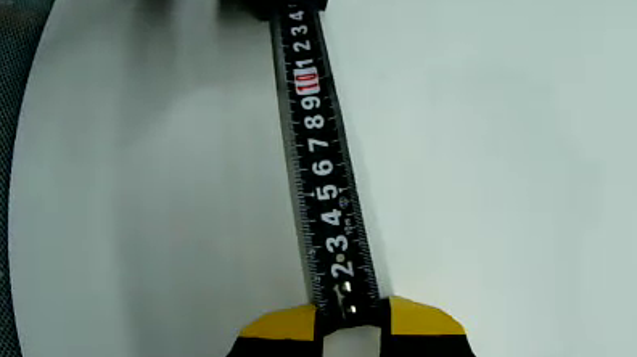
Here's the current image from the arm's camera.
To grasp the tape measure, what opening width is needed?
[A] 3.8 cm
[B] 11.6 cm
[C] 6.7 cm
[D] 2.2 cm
D
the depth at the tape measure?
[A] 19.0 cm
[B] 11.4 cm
B
